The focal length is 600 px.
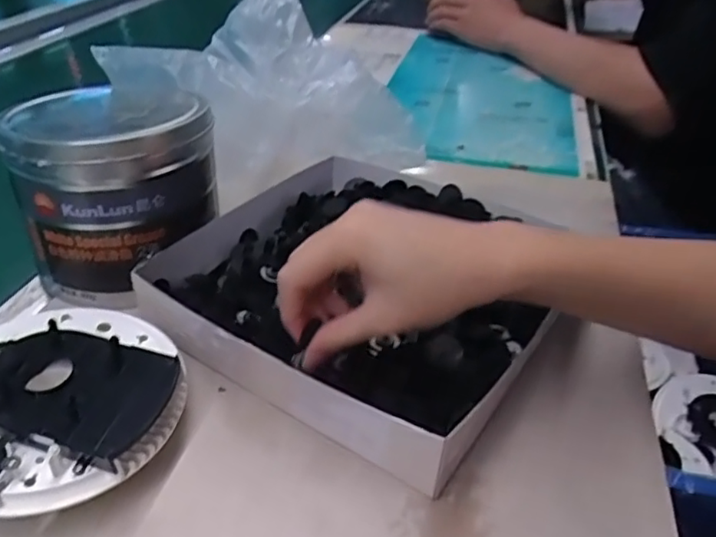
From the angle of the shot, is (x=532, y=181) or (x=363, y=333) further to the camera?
(x=532, y=181)

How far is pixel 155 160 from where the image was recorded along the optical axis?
1.103ft

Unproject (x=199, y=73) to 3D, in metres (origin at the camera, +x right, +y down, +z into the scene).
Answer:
(-0.111, -0.137, 0.416)

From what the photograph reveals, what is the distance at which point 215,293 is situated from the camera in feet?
1.205

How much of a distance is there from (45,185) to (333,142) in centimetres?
21.2

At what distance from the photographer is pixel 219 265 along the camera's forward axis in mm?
401

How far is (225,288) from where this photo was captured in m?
0.370

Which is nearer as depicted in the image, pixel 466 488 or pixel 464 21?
pixel 466 488

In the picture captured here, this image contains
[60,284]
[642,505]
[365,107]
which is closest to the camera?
[642,505]

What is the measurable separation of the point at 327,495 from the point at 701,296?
20.3cm

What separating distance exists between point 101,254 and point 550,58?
73.1 cm

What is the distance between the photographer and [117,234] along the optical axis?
1.135ft

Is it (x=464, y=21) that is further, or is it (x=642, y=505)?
(x=464, y=21)

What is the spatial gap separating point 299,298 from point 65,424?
119 mm

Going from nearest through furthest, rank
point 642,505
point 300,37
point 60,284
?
point 642,505, point 60,284, point 300,37

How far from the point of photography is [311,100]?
0.421 m

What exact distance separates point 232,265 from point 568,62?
0.644 meters

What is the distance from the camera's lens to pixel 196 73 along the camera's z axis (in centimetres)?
41.6

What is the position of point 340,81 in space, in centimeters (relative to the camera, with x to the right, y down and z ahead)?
(-1.3, -13.7, 44.2)

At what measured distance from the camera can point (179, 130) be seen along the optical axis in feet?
1.132

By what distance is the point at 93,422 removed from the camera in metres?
0.259

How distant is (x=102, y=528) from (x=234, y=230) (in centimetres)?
21.4

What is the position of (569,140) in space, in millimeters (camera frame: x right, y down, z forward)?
(213, -131, 631)
